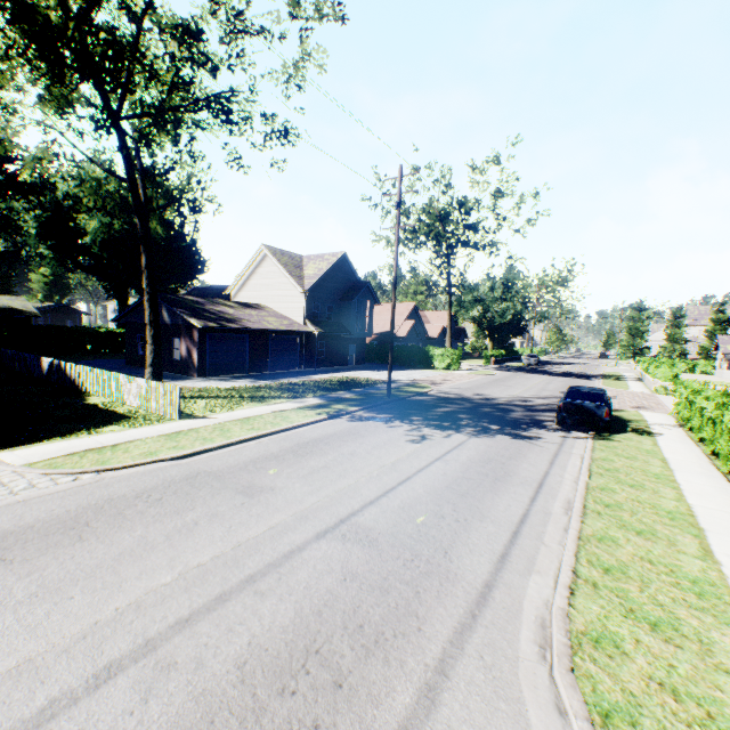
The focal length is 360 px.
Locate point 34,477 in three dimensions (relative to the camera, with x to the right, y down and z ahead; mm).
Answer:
(-7184, 2444, 7941)

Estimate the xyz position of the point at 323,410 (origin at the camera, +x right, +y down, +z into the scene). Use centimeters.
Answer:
(-181, 195, 1584)

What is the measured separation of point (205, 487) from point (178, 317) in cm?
2069

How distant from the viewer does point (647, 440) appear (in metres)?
13.3

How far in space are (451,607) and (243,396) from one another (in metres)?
15.5

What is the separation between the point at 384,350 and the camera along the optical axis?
139 ft

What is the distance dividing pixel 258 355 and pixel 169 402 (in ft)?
50.0

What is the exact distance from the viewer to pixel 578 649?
13.4 ft

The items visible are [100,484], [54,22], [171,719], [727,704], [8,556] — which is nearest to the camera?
[171,719]

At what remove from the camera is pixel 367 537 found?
6.30 meters

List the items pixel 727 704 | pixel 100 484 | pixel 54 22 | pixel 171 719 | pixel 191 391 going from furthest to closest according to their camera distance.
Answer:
1. pixel 191 391
2. pixel 54 22
3. pixel 100 484
4. pixel 727 704
5. pixel 171 719

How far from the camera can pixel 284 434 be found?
40.5 ft

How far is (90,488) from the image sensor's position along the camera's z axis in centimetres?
759

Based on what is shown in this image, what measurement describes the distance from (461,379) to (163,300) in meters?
23.2

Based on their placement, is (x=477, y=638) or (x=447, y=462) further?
(x=447, y=462)

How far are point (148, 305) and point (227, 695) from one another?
16542mm

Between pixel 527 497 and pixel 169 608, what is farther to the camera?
pixel 527 497

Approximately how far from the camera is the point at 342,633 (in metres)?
4.25

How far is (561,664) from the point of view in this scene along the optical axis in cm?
389

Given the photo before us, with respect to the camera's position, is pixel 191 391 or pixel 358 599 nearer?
pixel 358 599

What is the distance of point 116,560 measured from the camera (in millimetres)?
5363

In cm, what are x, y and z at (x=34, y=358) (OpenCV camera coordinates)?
(-1935, -37, 2139)

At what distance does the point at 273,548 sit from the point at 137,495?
351 cm
